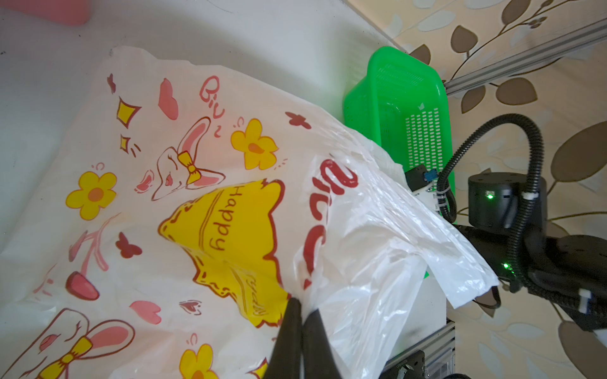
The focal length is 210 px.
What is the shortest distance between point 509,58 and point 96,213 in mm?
943

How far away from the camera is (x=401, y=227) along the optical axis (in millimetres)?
157

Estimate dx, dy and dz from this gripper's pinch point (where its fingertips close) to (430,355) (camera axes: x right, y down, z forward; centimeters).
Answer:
(34.6, 37.3, 47.8)

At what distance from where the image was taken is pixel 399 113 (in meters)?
0.514

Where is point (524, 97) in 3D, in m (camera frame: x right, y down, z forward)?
(0.619, -0.239, 0.590)

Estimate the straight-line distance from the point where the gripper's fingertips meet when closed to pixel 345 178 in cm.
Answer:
7.6

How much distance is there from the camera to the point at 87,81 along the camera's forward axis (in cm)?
20.9

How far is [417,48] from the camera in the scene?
576mm

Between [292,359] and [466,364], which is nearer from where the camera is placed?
[292,359]

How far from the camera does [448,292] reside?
20.1 centimetres

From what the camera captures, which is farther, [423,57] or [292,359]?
[423,57]

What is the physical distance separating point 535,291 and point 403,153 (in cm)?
34.0

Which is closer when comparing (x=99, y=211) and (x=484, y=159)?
(x=99, y=211)

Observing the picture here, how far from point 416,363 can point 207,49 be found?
0.734 meters

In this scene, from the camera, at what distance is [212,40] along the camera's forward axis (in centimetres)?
27.9

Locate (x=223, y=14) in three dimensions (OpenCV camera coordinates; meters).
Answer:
(-0.109, -0.224, 0.289)

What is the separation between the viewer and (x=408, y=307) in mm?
175

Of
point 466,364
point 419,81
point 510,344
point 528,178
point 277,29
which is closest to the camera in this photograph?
point 528,178

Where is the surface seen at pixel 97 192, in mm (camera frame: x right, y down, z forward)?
(-196, 3, 201)

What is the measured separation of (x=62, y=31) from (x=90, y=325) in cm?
25.3

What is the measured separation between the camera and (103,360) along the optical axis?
0.579ft

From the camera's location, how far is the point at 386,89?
17.44 inches

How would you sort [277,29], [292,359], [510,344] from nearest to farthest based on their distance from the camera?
[292,359]
[277,29]
[510,344]

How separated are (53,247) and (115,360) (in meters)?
0.108

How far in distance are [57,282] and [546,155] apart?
3.042ft

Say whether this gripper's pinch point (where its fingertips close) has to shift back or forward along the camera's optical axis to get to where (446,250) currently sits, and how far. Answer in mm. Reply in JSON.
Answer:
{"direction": "forward", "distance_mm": 83}

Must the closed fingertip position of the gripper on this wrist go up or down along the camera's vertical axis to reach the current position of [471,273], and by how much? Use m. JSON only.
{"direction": "down", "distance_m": 0.022}
